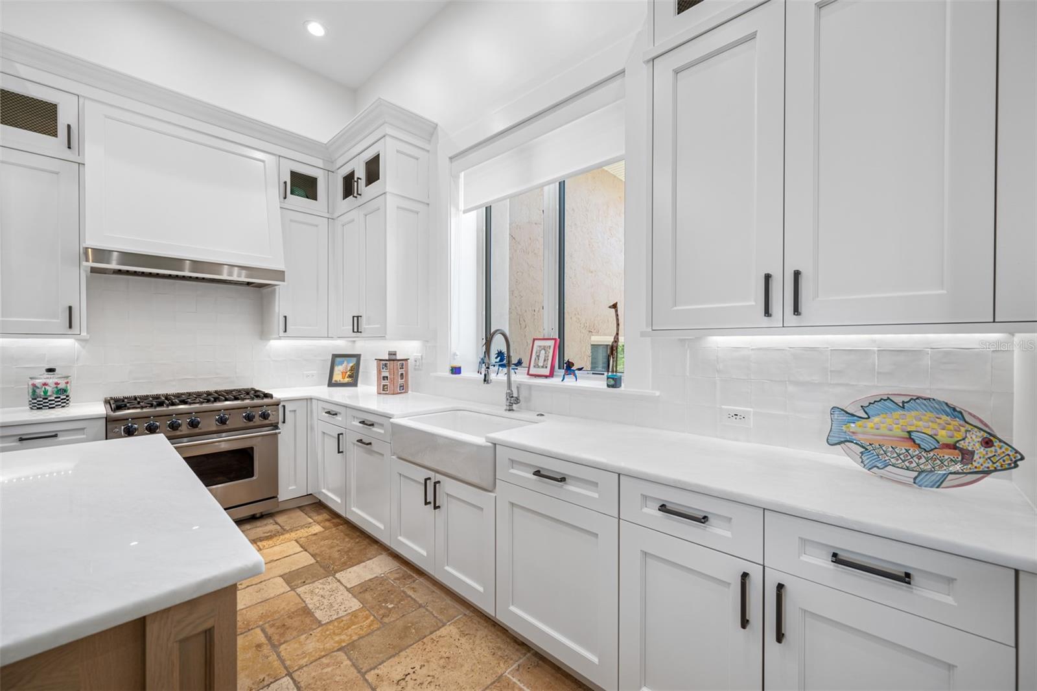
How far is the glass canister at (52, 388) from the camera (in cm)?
264.6
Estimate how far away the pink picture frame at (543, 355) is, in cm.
273.6
